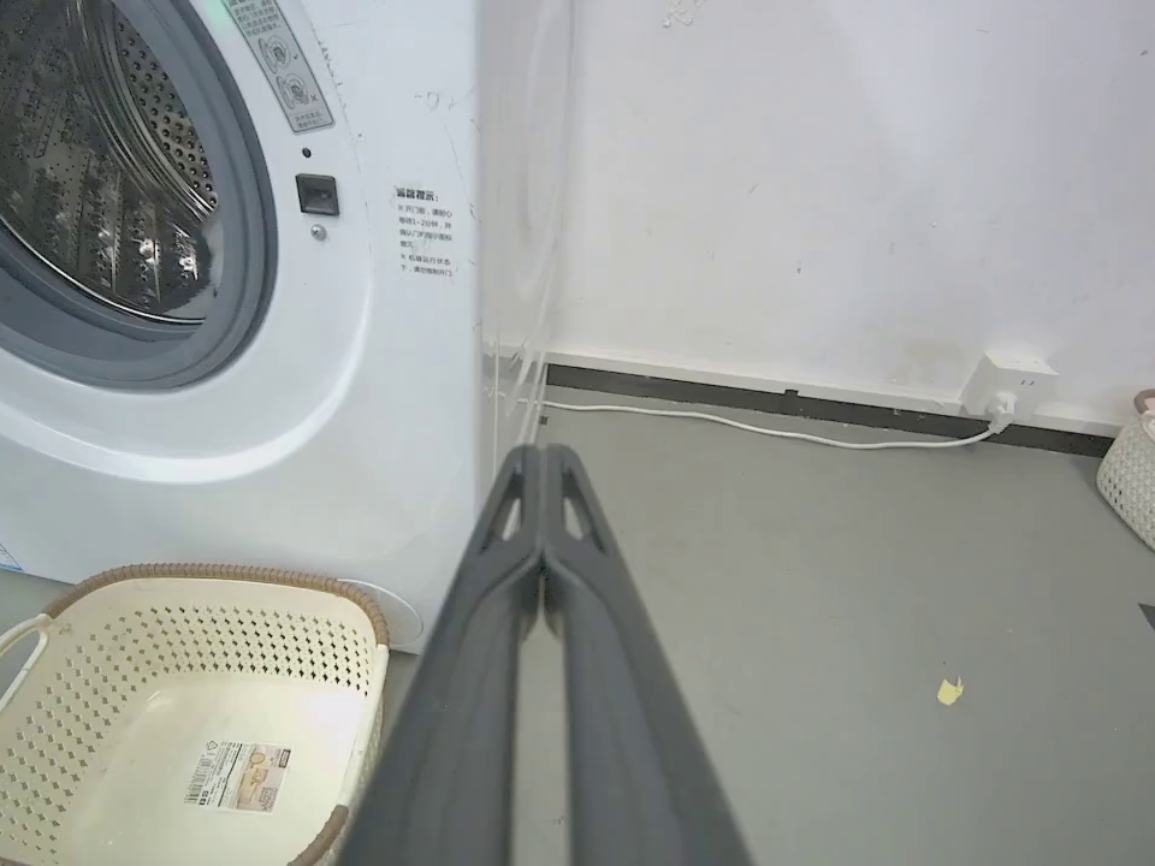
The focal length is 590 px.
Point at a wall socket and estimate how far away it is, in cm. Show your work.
Position in the image: (1008, 374)
Opposite edges: (969, 381), (1053, 393)
Size in the image = sqrt((1053 - 969)**2 + (393 - 381)**2) = 85 px
Actual size ~ 12.0 cm
Depth = focal length * actual size / size in the image = 590 * 12.0 / 85 = 83.3 cm
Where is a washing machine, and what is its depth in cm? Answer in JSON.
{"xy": [164, 224], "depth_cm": 63.6}
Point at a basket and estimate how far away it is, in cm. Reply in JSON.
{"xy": [170, 747], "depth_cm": 53.2}
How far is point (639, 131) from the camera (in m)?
0.745
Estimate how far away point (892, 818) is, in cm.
52.2
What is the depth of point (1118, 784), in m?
0.543
